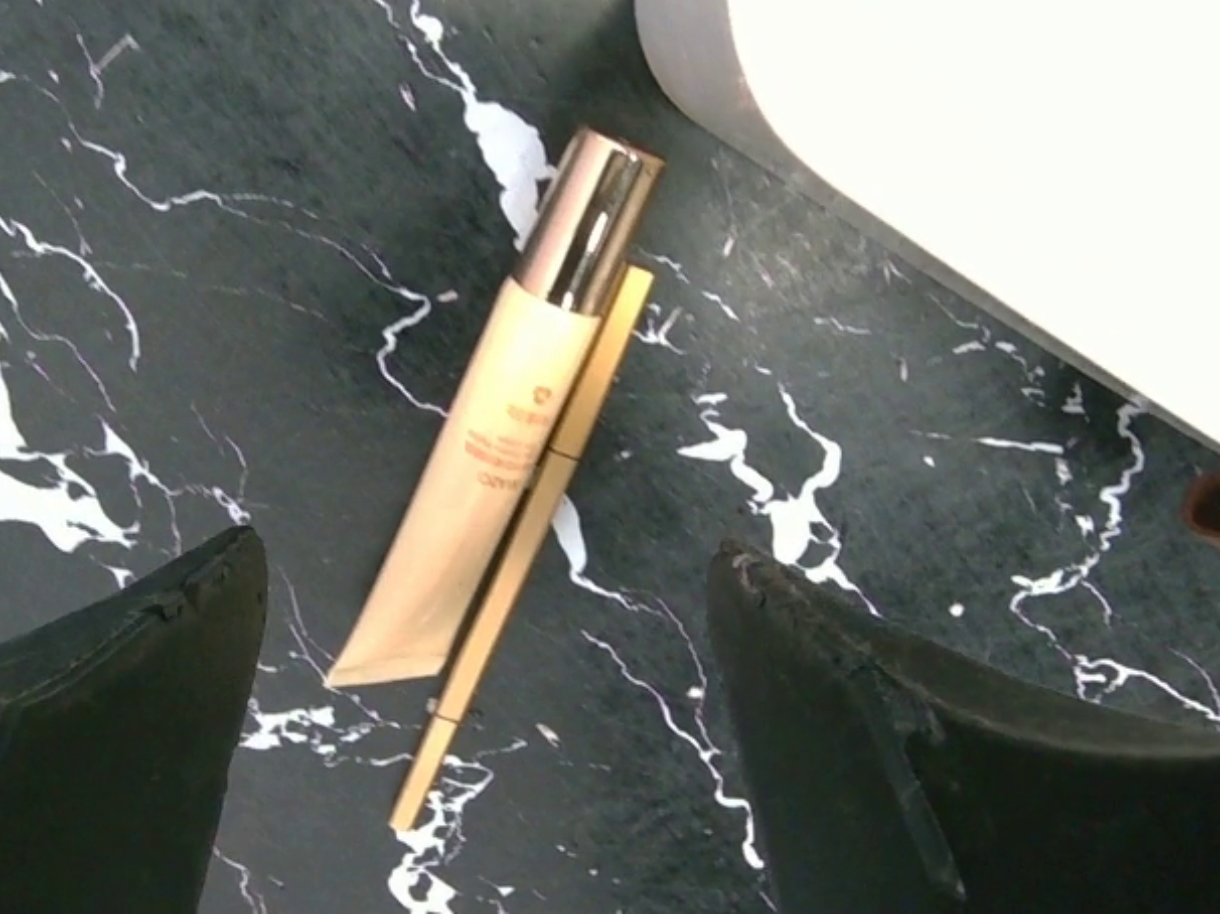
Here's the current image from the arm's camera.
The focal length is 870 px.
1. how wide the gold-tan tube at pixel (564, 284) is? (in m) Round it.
0.02 metres
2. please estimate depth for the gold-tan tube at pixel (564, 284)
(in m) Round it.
Depth: 0.15 metres.
